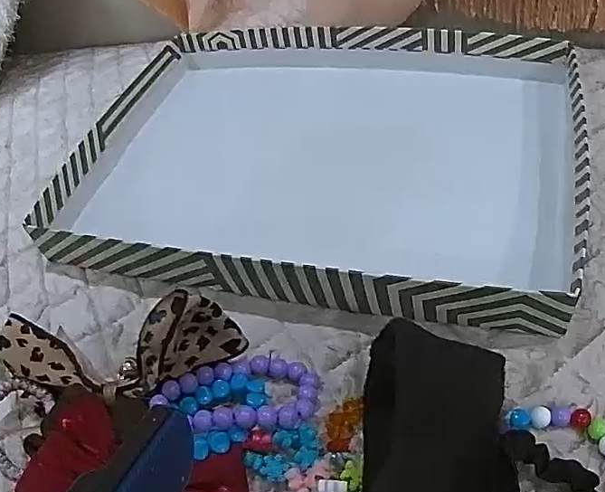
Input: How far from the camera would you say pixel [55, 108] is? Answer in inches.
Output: 20.3 inches.
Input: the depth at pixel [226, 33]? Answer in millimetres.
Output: 445 millimetres.
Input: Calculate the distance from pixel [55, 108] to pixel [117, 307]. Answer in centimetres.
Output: 29.8 centimetres.
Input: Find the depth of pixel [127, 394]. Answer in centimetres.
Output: 25.5 centimetres.
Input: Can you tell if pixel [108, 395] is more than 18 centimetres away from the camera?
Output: Yes.
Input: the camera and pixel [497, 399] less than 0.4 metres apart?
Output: Yes.
